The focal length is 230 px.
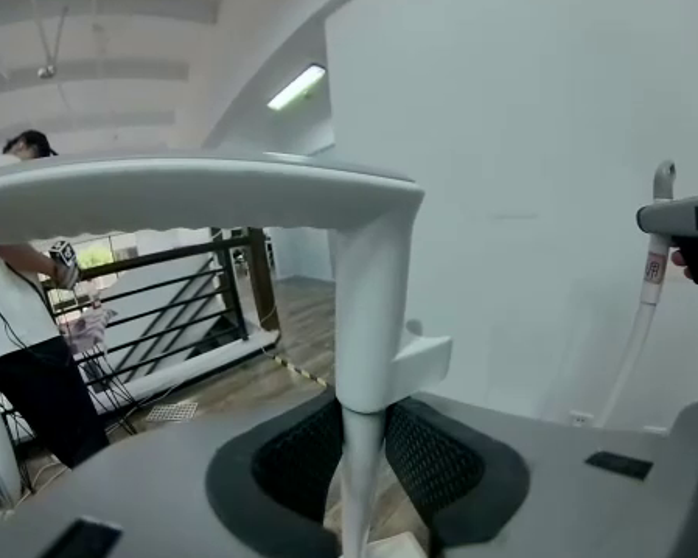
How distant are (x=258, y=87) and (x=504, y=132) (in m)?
1.641

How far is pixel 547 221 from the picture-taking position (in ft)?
1.653

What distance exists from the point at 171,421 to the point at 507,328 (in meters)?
1.894

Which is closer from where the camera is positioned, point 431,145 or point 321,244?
point 431,145

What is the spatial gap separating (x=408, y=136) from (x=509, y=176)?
0.363 m

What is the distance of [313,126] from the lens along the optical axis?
3247 millimetres

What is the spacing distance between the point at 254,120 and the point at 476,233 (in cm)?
421.1

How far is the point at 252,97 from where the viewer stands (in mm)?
1436

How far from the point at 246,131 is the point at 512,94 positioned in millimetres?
4180

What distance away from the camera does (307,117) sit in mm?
3245

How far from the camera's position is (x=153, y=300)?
181.1cm

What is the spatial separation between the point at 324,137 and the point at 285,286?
97.55 inches

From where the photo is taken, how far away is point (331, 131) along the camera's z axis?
10.050 ft

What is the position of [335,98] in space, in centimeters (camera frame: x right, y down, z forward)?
(-7.0, -79.5, 88.3)

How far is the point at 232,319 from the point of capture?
260.7 cm

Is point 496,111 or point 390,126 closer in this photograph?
point 496,111

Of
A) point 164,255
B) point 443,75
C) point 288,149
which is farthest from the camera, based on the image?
point 288,149

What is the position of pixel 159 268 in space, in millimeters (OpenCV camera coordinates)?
(-1748, -97, 1850)

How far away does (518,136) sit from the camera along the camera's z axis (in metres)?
0.482

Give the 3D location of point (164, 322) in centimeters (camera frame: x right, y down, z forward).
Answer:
(-191.0, 44.9, 207.3)

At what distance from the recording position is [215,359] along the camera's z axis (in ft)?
5.743

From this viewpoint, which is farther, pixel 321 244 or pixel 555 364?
pixel 321 244

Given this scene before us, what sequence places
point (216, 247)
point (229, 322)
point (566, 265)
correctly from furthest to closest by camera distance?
point (229, 322) > point (216, 247) > point (566, 265)
